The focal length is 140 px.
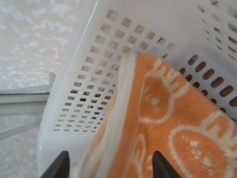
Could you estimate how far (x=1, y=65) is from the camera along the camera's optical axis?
0.165 metres

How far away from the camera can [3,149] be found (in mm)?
244

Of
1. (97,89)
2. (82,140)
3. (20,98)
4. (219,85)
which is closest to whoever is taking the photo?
(219,85)

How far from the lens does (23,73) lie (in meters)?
0.195

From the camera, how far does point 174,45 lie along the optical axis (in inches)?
5.17

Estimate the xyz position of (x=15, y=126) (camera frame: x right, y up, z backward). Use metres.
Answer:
(-0.197, -0.066, -0.263)

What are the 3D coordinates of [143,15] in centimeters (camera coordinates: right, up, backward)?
(1.9, 5.2, -10.4)

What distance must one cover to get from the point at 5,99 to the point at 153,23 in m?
0.266

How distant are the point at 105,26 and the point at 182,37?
0.233 ft

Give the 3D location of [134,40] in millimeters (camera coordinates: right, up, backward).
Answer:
(13, 40, -121)

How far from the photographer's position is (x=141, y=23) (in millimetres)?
108

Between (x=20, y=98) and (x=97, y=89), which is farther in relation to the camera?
(x=20, y=98)

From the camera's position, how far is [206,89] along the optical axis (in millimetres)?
131

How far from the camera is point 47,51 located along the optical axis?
6.33 inches

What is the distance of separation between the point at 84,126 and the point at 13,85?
0.131 metres

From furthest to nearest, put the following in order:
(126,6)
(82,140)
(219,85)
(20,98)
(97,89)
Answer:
(20,98) > (82,140) > (97,89) > (219,85) > (126,6)

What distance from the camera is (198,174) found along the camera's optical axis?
0.385 feet

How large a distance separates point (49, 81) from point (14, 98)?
72 millimetres

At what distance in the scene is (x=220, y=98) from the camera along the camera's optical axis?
125 millimetres

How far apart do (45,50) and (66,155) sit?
4.70 inches

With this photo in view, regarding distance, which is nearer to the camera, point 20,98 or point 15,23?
point 15,23

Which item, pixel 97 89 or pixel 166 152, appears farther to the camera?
pixel 97 89

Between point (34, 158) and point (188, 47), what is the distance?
313mm
